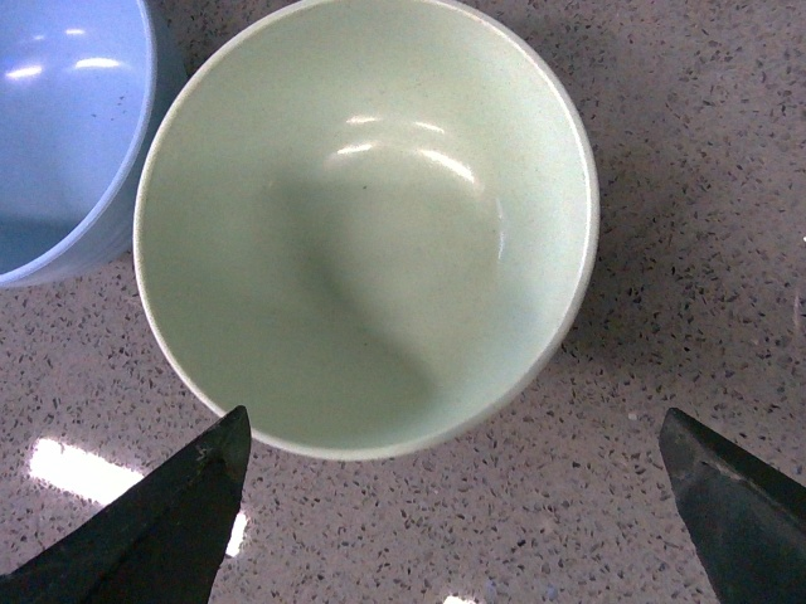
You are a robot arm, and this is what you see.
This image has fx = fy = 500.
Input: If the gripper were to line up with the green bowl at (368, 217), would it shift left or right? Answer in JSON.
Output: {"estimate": "left"}
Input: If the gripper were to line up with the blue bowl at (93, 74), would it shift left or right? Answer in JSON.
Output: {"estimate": "left"}
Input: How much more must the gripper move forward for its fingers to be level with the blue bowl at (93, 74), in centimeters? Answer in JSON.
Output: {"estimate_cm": 17.3}
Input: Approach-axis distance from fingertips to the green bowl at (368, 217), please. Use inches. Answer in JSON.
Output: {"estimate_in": 4.4}
